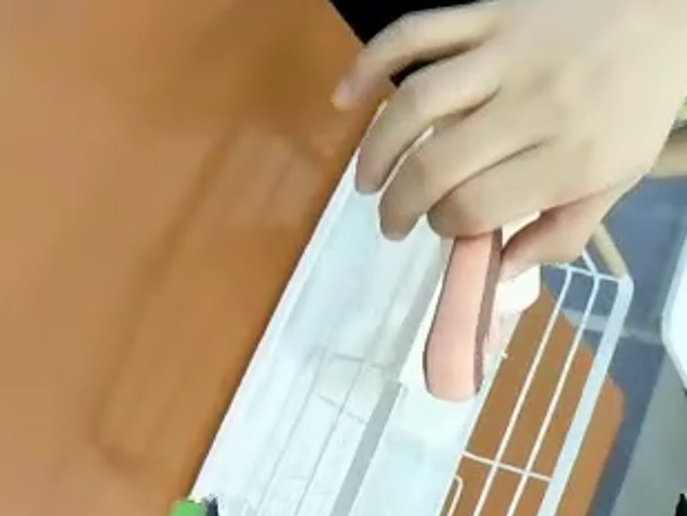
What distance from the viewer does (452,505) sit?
823mm

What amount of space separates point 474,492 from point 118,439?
474mm

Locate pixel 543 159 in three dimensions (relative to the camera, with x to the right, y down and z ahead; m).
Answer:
(0.085, -0.043, 0.338)

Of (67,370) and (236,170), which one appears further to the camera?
(236,170)

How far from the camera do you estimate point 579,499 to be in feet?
3.630

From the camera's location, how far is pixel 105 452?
20.23 inches

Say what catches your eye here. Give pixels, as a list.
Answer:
- rack (330,481)

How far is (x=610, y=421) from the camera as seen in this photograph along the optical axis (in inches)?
45.00

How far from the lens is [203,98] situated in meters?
0.541

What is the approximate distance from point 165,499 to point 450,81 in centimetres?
37.4

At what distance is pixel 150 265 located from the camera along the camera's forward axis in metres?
0.526

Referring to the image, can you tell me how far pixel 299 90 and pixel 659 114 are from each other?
12.74 inches

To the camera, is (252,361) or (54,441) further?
(252,361)

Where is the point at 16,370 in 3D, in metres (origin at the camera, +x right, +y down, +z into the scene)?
(-0.199, 0.066, 0.460)

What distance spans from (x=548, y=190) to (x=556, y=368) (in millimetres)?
675

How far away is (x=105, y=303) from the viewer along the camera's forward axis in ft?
1.652

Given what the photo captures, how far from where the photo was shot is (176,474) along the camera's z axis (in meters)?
0.561

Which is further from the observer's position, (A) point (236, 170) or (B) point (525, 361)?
(B) point (525, 361)
